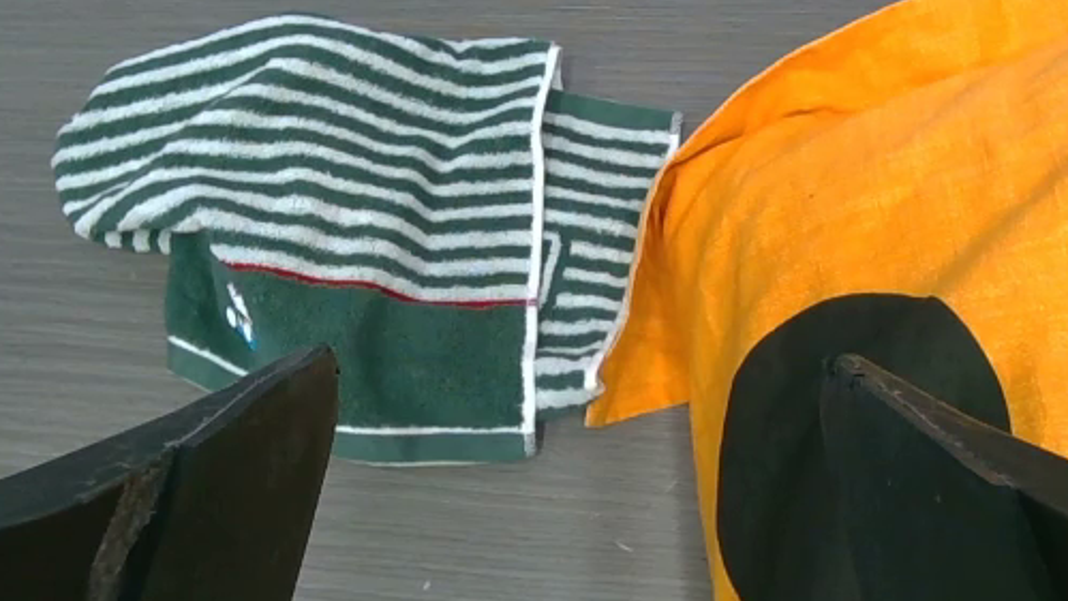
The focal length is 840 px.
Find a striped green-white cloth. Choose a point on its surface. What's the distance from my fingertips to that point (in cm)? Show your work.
Where the fingertips would meet: pixel (574, 372), depth ≈ 14.9 cm
Striped green-white cloth: pixel (403, 202), depth ≈ 44.8 cm
Ahead = object depth - fingertip depth = 44.8 - 14.9 = 29.9 cm
Right of the fingertips ≈ -9.7 cm
Down from the fingertips ≈ -5.5 cm
Distance = √(ahead² + right² + down²) = √(29.9² + (-9.7)² + (-5.5)²) = 31.9 cm
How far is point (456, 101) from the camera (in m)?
0.485
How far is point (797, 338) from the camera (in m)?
0.307
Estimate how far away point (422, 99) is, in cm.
47.8
